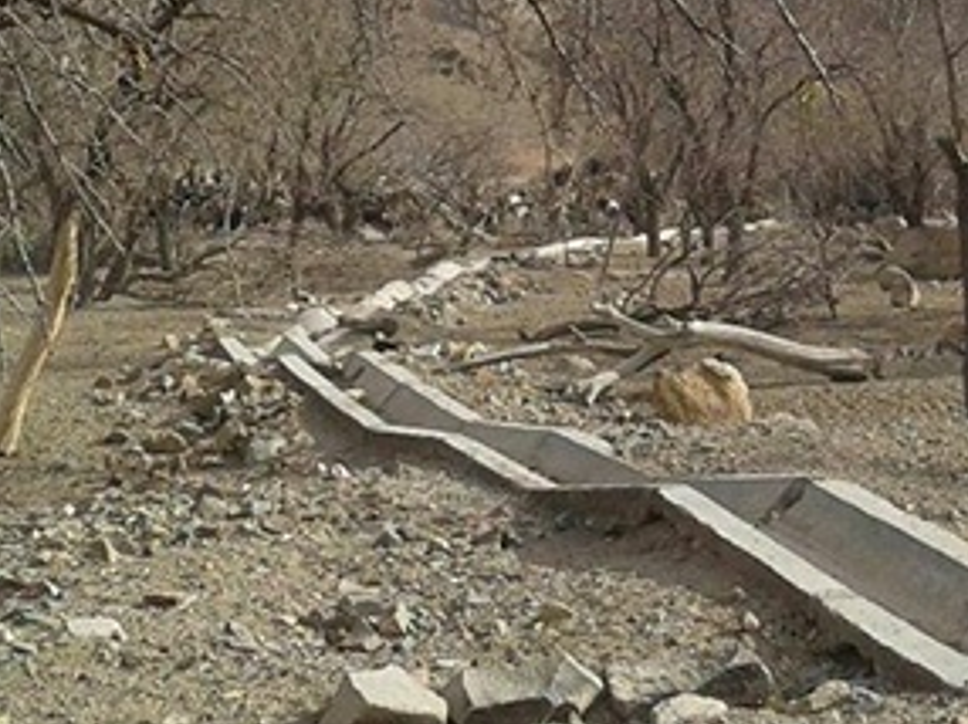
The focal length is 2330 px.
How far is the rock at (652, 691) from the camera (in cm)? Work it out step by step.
Edges: (606, 694), (698, 684)
Physical span: about 29.4 cm
Span in the image = sqrt((698 - 606)^2 + (694 - 684)^2) = 93 px
Distance from the camera = focal length * physical span / span in the image = 2330 * 29.4 / 93 = 736.6 cm
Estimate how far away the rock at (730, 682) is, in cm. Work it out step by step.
Edges: (695, 688), (776, 687)
Physical span: about 25.9 cm
Span in the image = sqrt((776 - 695)^2 + (688 - 687)^2) = 81 px
Distance from the camera = focal length * physical span / span in the image = 2330 * 25.9 / 81 = 745.0 cm
